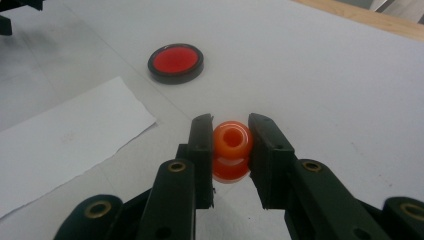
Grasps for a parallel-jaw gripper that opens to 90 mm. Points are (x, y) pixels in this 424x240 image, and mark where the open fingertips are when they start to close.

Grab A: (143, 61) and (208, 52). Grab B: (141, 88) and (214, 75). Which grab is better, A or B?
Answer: A

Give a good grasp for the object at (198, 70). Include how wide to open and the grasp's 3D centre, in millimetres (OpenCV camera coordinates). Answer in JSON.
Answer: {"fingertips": [[141, 72], [211, 58]], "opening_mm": 90, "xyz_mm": [-44, -69, 275]}

